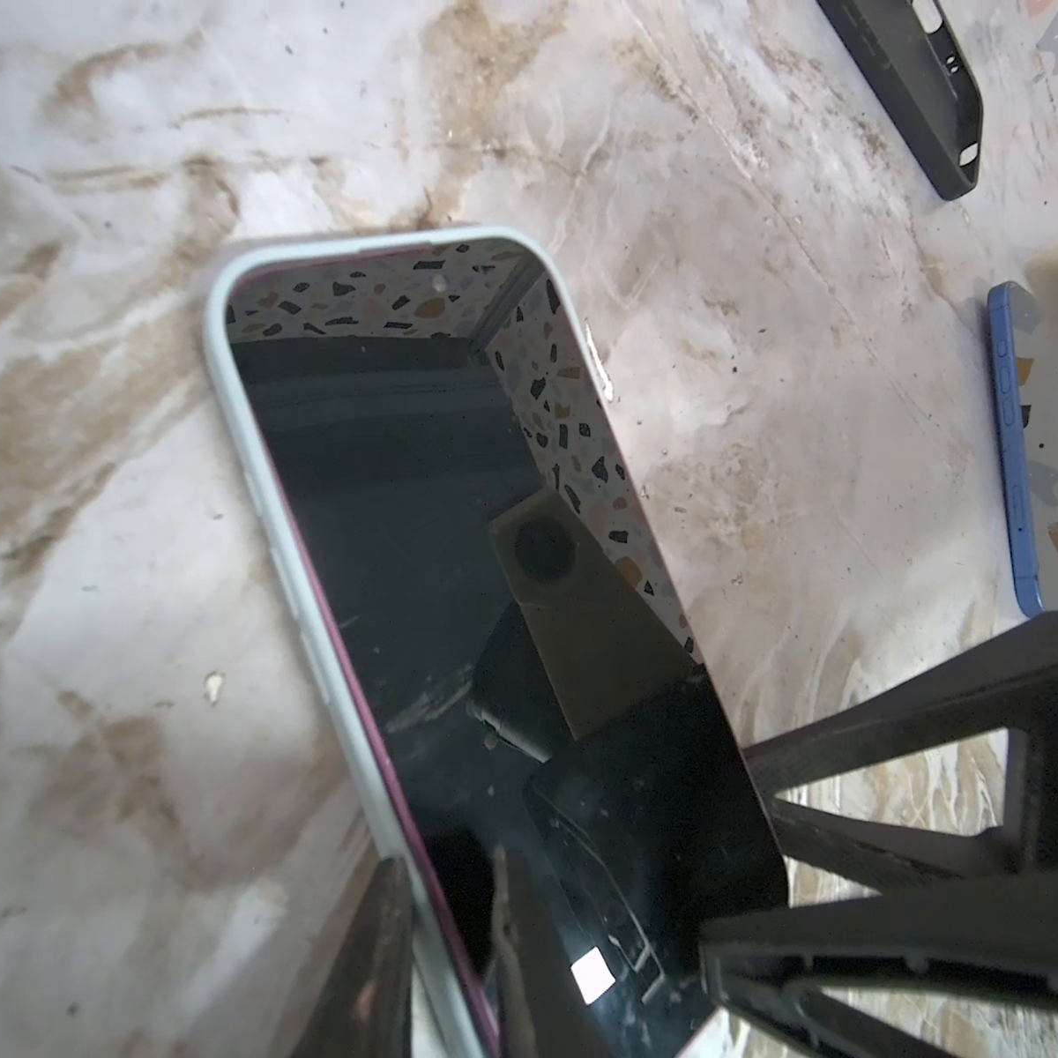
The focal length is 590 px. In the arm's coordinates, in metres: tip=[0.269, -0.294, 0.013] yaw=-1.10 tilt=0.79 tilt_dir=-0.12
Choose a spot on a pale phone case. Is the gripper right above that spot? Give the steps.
Pale phone case: pixel (270, 509)
Where the gripper would land: (424, 882)
Gap right in the picture: about -0.029 m
Gap up in the picture: about 0.058 m
Picture right, in the arm's axes = (cos(yaw), sin(yaw)) = (cos(-1.10), sin(-1.10)) = (0.454, -0.891)
Picture up, in the arm's axes = (-sin(yaw), cos(yaw)) = (0.891, 0.454)
Move = gap right * picture right + gap up * picture up = -0.029 * (0.454, -0.891) + 0.058 * (0.891, 0.454) = (0.039, 0.052) m
Target = tip + move = (0.269, -0.294) + (0.039, 0.052) = (0.308, -0.242) m
Length of the move = sqrt(0.039^2 + 0.052^2) = 0.065 m
Lined up (within 0.02 m)? 0.065 >= 0.02, so no
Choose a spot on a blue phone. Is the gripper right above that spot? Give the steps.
Blue phone: pixel (1011, 438)
Where the gripper would land: (424, 882)
Gap right in the picture: about 0.289 m
Gap up in the picture: about 0.124 m
Picture right, in the arm's axes = (cos(yaw), sin(yaw)) = (cos(-1.10), sin(-1.10)) = (0.454, -0.891)
Picture up, in the arm's axes = (-sin(yaw), cos(yaw)) = (0.891, 0.454)
Move = gap right * picture right + gap up * picture up = 0.289 * (0.454, -0.891) + 0.124 * (0.891, 0.454) = (0.242, -0.201) m
Target = tip + move = (0.269, -0.294) + (0.242, -0.201) = (0.511, -0.495) m
Length of the move = sqrt(0.242^2 + (-0.201)^2) = 0.315 m
Lined up (within 0.02 m)? 0.315 >= 0.02, so no
